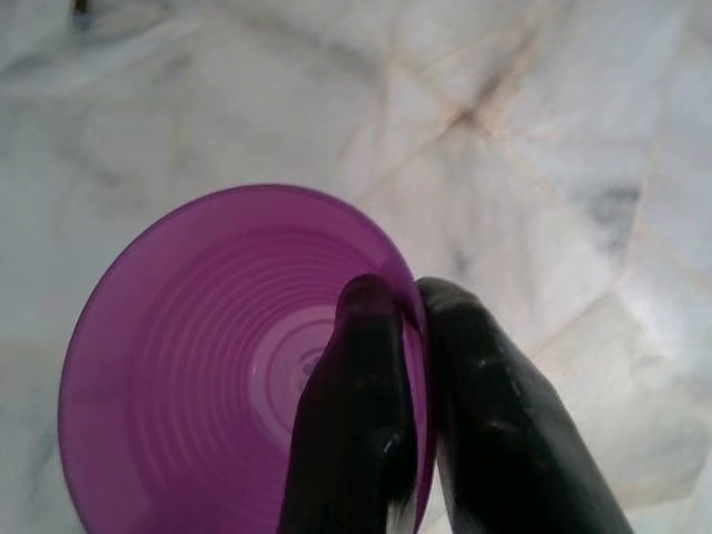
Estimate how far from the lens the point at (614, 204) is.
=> 627 mm or so.
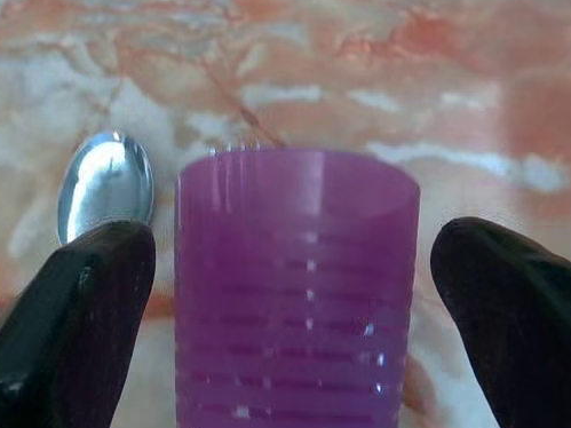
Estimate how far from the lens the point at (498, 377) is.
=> 80 mm or so.
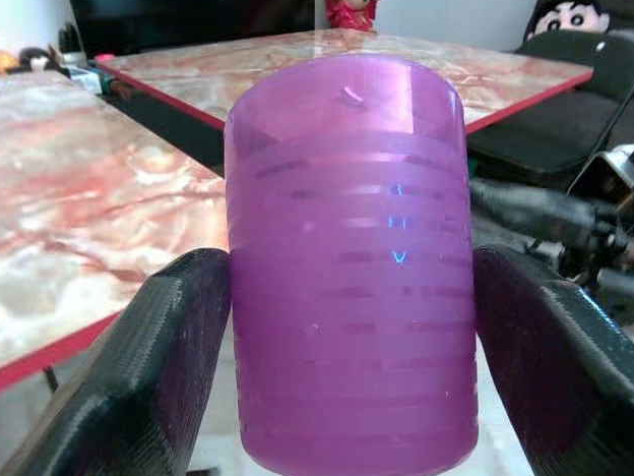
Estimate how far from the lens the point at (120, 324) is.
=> 64 mm or so.
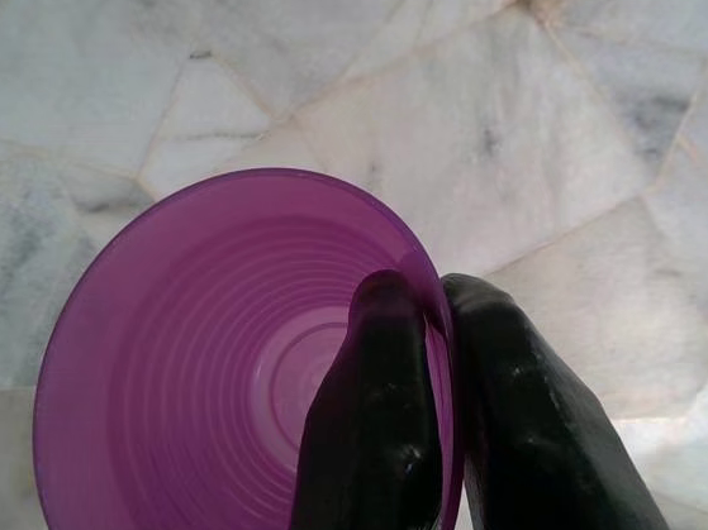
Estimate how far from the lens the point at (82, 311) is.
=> 106 mm or so.
